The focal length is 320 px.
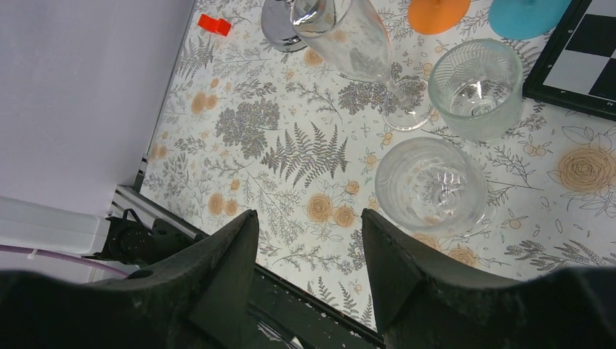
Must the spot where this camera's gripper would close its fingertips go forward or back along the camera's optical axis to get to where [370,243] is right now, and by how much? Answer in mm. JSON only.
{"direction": "back", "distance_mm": 22}

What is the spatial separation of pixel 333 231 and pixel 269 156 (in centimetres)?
16.5

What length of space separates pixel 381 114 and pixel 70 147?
662 mm

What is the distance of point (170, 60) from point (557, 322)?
0.88 m

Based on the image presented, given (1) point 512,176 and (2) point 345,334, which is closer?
(1) point 512,176

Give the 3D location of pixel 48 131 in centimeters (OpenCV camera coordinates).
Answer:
(-53.4, -9.5, 63.1)

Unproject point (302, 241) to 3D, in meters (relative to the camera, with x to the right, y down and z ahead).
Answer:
(-0.012, 0.089, 0.445)

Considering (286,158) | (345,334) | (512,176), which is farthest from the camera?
(286,158)

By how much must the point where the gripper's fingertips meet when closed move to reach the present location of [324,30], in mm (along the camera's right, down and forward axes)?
(10, -122, 71)

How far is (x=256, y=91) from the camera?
1.790 feet

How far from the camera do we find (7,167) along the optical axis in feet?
1.97

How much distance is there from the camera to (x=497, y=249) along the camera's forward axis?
31.6 centimetres

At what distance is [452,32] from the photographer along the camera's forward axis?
14.77 inches

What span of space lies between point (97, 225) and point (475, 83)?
52.7 cm

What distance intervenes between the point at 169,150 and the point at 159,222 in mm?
154

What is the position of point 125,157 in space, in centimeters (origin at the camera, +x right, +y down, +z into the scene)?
(-45.4, -5.1, 76.3)

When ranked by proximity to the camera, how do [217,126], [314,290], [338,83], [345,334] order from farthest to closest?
[217,126]
[338,83]
[314,290]
[345,334]

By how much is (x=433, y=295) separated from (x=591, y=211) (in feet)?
1.04

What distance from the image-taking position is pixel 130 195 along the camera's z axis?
724 millimetres

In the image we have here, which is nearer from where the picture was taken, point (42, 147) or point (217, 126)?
point (217, 126)

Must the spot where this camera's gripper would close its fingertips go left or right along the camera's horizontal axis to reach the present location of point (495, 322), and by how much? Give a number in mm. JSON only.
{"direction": "right", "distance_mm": 29}

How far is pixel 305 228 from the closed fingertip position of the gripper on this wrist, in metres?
0.30

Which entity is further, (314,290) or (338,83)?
(338,83)

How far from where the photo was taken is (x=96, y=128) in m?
0.70

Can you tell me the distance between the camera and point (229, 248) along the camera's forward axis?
0.10 meters

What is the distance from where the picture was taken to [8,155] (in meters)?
0.60

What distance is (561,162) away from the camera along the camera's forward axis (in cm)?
29.8
